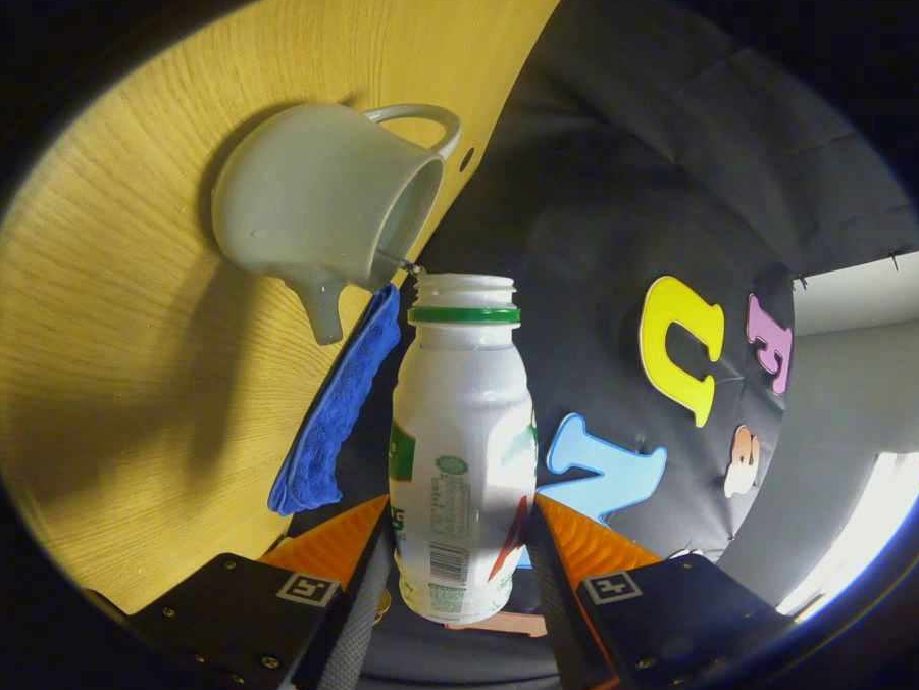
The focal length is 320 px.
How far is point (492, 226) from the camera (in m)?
0.573
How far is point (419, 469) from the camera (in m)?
0.094
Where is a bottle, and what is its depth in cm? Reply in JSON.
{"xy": [462, 447], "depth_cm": 8.9}
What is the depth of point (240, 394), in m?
0.150
